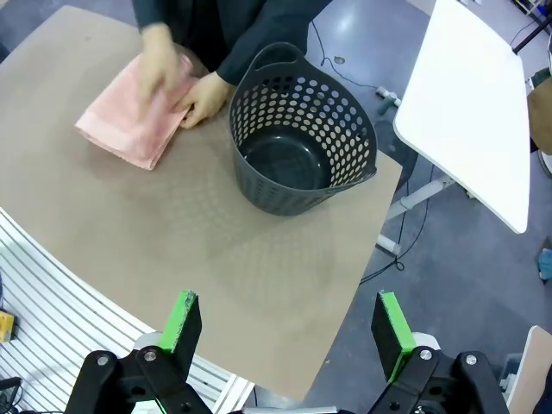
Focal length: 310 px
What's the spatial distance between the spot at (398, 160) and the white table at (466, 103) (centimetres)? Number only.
45.1
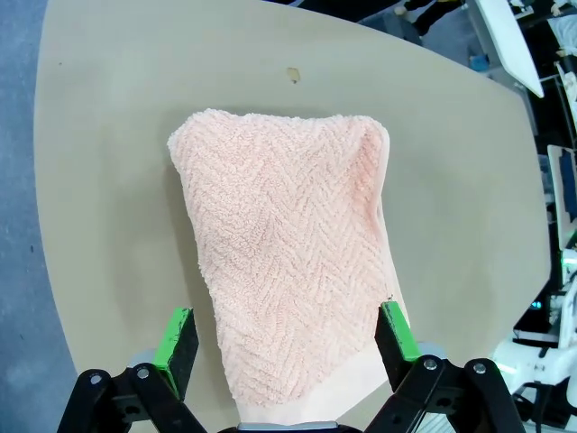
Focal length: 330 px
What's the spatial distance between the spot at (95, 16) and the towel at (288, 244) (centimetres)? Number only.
27.1
